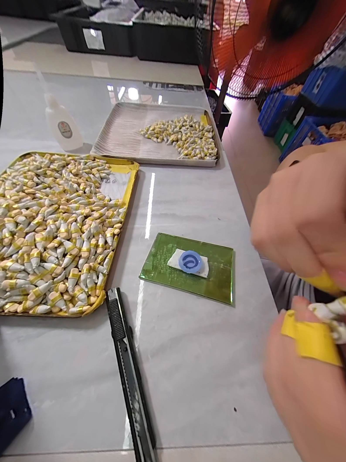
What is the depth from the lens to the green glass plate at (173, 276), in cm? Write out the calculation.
Edges: (147, 255), (234, 280)
Physical size parallel to the image plane ≈ 11.0 cm
Size in pixels = √((234 − 147)² + (280 − 255)²) = 91 px
Focal length ≈ 160 px
Distance = focal length × physical size / size in pixels = 160 × 11.0 / 91 = 19.3 cm
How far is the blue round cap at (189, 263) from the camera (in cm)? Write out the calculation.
Edges: (178, 262), (202, 262)
Physical size parallel to the image plane ≈ 2.9 cm
Size in pixels = 202 − 178 = 24 px
Distance = focal length × physical size / size in pixels = 160 × 2.9 / 24 = 19.3 cm
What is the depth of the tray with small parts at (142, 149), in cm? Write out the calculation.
Edges: (99, 133), (221, 142)
Physical size parallel to the image plane ≈ 27.0 cm
Size in pixels = √((221 − 99)² + (142 − 133)²) = 122 px
Distance = focal length × physical size / size in pixels = 160 × 27.0 / 122 = 35.4 cm
